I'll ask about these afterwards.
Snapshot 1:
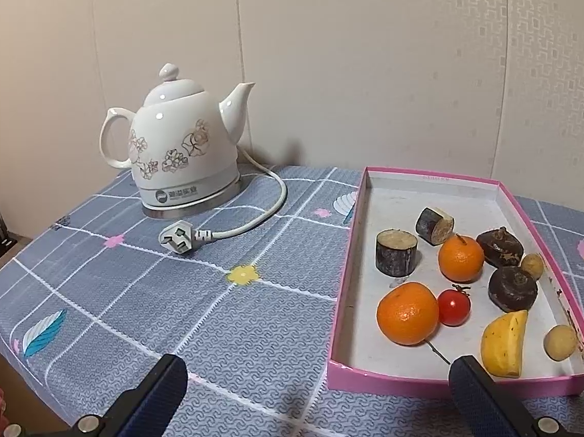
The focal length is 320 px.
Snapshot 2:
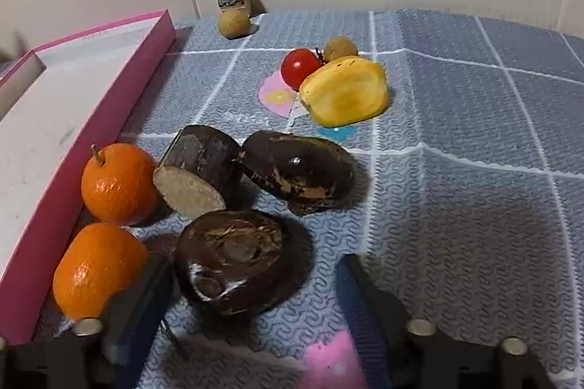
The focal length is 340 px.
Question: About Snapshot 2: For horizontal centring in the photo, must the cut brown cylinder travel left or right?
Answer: right

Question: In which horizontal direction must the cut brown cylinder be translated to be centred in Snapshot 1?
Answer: left

